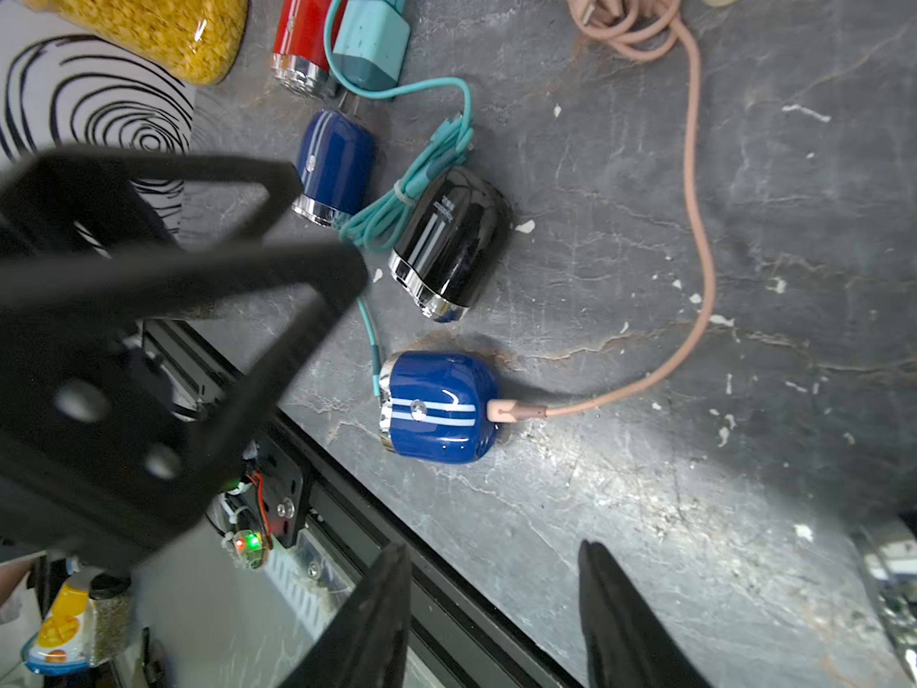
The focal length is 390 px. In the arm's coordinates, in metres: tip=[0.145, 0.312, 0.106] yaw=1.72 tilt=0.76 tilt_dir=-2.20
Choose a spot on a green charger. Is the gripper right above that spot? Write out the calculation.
Green charger: pixel (373, 36)
Going straight down, the gripper lands at: (616, 469)
Error right in the image ≈ -0.133 m
Error up in the image ≈ 0.227 m
Image right, in the arm's axes = (cos(yaw), sin(yaw)) = (cos(1.72), sin(1.72)) = (-0.149, 0.989)
Image up, in the arm's axes = (-sin(yaw), cos(yaw)) = (-0.989, -0.149)
Move = error right · image right + error up · image up = -0.133 · (-0.149, 0.989) + 0.227 · (-0.989, -0.149) = (-0.205, -0.165) m
New position = tip + move = (0.145, 0.312) + (-0.205, -0.165) = (-0.060, 0.147) m
Length of the move = √((-0.205)² + (-0.165)²) = 0.263 m
Lined up (within 0.02 m)? 0.263 ≥ 0.02, so no
